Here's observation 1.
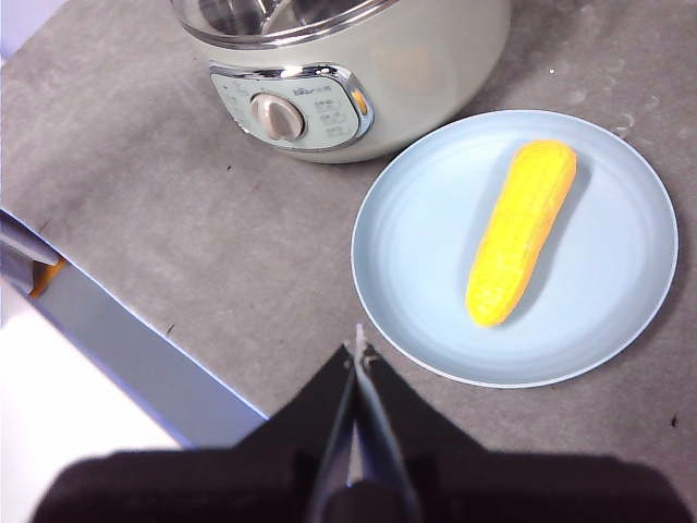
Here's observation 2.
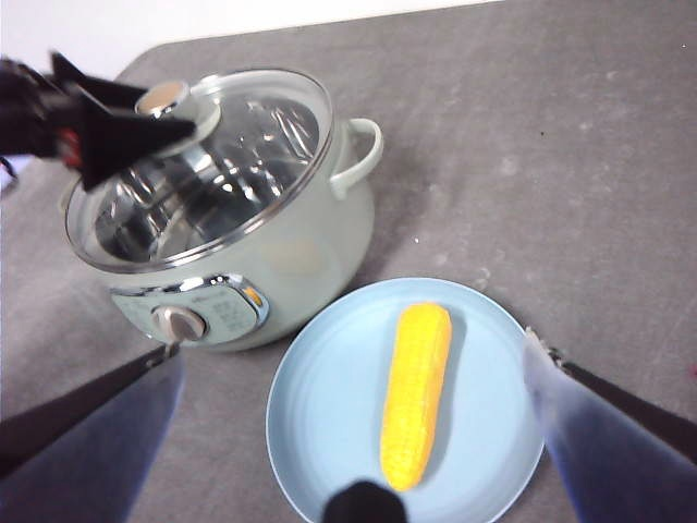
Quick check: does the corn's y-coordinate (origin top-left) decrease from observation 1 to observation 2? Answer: No.
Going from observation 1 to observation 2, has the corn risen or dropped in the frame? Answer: Dropped.
